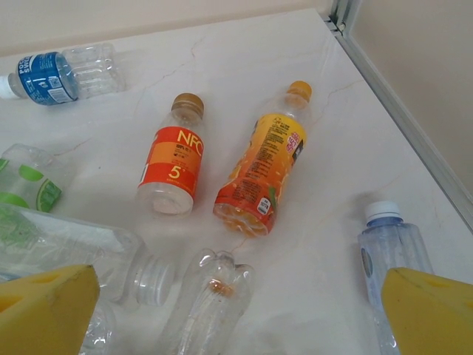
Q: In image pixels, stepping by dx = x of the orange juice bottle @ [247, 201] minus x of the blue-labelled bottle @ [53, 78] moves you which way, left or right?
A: right
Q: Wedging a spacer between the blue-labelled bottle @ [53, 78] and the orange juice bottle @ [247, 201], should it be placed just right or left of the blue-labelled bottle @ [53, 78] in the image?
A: right
